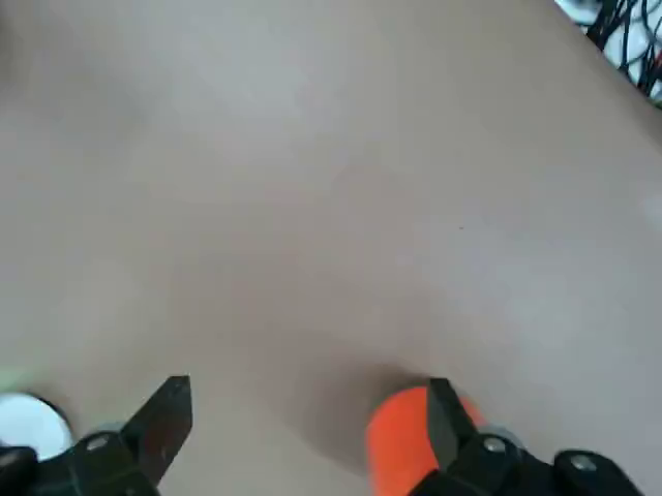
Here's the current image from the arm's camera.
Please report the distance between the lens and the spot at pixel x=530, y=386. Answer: Its depth is about 65.0 centimetres.
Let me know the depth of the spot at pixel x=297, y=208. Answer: The spot at pixel x=297, y=208 sits about 60.1 centimetres away.
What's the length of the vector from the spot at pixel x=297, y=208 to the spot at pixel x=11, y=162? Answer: About 43.0 centimetres, straight-line.
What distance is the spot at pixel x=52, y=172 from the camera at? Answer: I'd say 59.3 centimetres.
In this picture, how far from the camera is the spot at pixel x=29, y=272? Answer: Its depth is about 62.2 centimetres.
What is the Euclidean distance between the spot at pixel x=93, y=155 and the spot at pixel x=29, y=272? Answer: It comes to 21.5 centimetres.
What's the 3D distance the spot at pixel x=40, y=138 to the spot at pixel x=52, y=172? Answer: About 4.9 centimetres.
